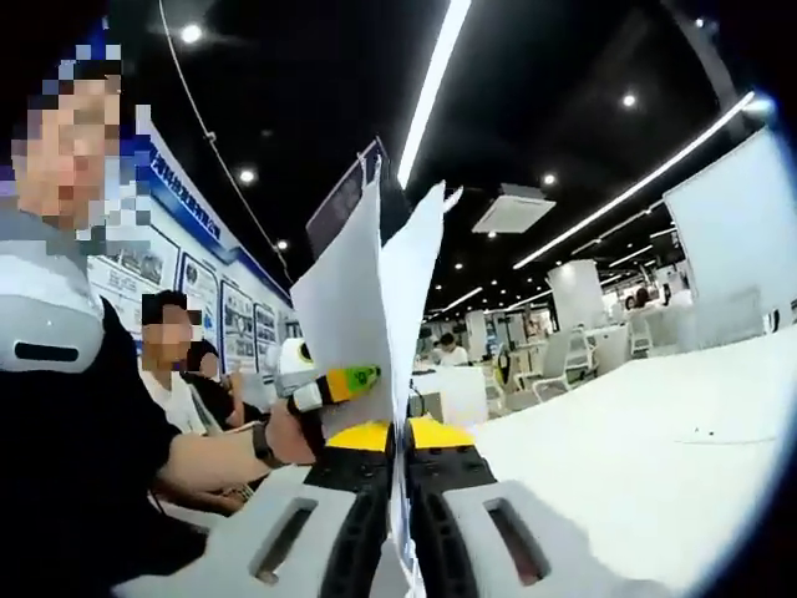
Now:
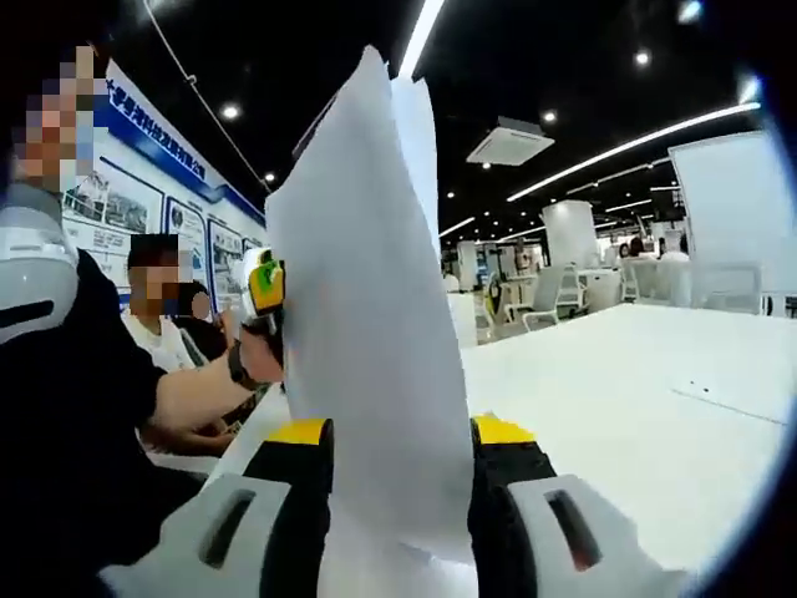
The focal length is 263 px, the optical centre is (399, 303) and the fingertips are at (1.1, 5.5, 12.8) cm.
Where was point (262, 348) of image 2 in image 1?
[294, 431]
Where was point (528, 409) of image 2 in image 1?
[537, 478]
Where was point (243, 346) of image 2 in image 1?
[272, 427]
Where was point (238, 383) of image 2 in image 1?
[261, 460]
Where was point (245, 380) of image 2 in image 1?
[270, 459]
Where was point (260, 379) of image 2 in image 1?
[285, 459]
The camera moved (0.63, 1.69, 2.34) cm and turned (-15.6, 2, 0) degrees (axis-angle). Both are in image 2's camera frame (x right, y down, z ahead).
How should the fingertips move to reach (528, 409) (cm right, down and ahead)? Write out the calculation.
In image 1: (537, 478)
Lens distortion: too large to triangulate
Depth by eye ≈ 29.0 cm
Right of the camera ≈ 16.7 cm
Down from the camera ≈ 13.7 cm
From the fingertips = (right, down, depth) - fingertips = (16.7, 13.7, 29.0) - (1.1, 5.5, 12.8) = (15.6, 8.2, 16.2) cm
Would closing now pinch that exact spot? no
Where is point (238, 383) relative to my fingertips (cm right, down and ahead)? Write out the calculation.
In image 1: (261, 460)
Lens distortion: too large to triangulate
Depth by eye ≈ 27.9 cm
Right of the camera ≈ -20.6 cm
Down from the camera ≈ 10.2 cm
From the fingertips = (right, down, depth) - fingertips = (-20.6, 10.2, 27.9) - (1.1, 5.5, 12.8) = (-21.7, 4.7, 15.1) cm
Would closing now pinch that exact spot? no
